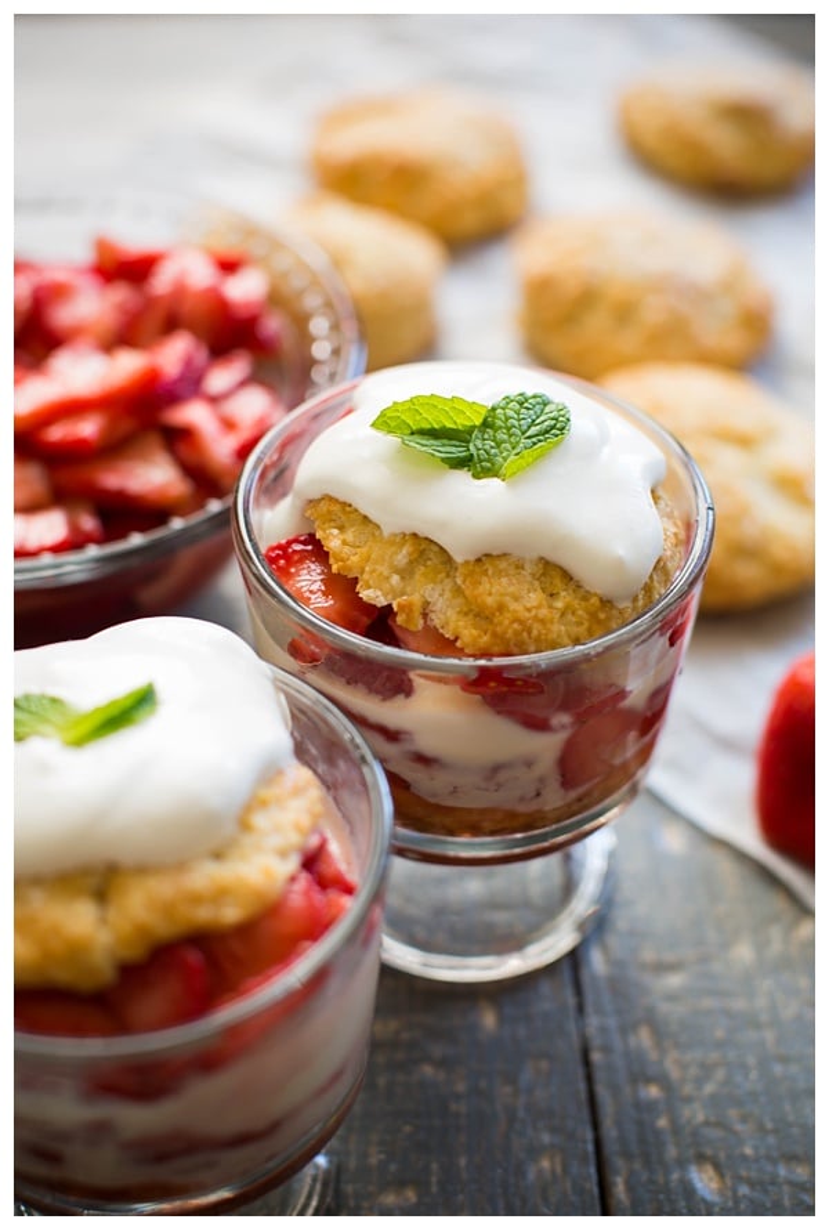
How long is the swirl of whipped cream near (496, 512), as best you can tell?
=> approx. 0.071 m
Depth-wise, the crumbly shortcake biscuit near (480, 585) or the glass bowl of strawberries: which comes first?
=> the crumbly shortcake biscuit
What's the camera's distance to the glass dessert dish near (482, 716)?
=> approx. 0.393 m
